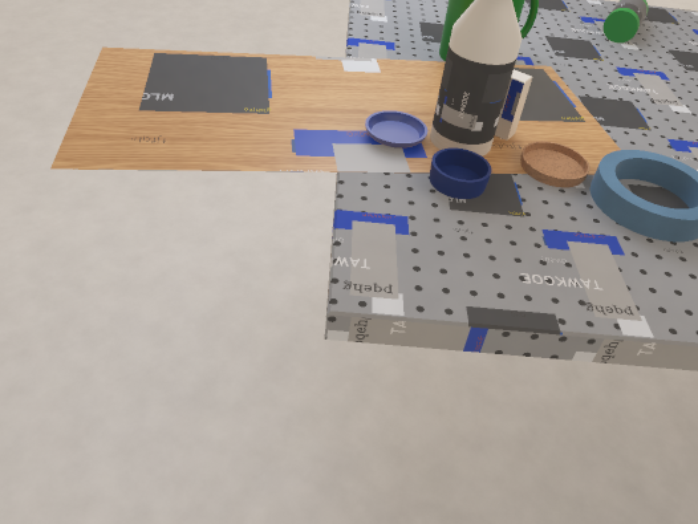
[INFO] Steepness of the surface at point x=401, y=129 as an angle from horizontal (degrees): 1
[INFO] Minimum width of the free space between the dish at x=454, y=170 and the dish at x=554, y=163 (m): 0.046
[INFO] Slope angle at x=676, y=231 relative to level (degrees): 90
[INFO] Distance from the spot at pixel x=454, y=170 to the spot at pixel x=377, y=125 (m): 0.096
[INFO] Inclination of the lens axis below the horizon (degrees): 43
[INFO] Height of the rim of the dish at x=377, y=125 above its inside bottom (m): 0.008
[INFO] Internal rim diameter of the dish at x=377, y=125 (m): 0.055
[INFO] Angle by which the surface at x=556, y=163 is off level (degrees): 0
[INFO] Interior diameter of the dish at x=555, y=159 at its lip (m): 0.060
